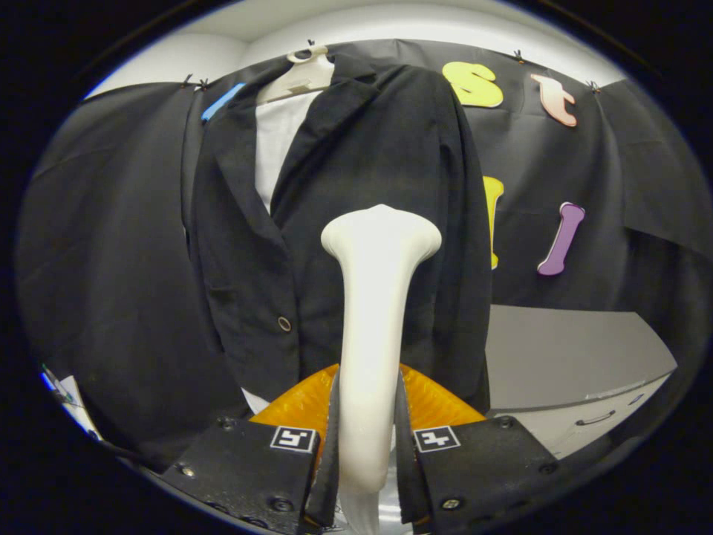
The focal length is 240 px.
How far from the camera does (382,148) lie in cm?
22.7

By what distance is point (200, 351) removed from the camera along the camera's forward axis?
870 millimetres

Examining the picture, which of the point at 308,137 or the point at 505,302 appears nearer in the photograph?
the point at 308,137

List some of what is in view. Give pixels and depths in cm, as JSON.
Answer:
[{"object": "steamer handle", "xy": [372, 334], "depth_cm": 12.1}]

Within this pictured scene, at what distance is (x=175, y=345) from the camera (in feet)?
2.46

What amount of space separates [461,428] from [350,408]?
5.8 cm

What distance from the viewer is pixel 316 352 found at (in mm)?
296

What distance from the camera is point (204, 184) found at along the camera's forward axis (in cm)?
28.4

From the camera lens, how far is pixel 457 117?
0.23 m

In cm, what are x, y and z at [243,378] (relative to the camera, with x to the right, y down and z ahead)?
(-20.8, 22.6, 35.0)

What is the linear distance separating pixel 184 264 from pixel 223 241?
693mm

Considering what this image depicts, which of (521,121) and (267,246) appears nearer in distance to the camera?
(267,246)

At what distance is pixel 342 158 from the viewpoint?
0.24 m

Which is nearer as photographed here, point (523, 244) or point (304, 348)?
point (304, 348)

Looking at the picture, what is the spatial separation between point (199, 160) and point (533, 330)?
66.1 cm

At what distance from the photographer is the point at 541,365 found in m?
0.24

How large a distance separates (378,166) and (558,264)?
738 millimetres

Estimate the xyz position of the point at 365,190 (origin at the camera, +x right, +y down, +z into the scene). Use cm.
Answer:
(0.8, -9.3, 24.0)
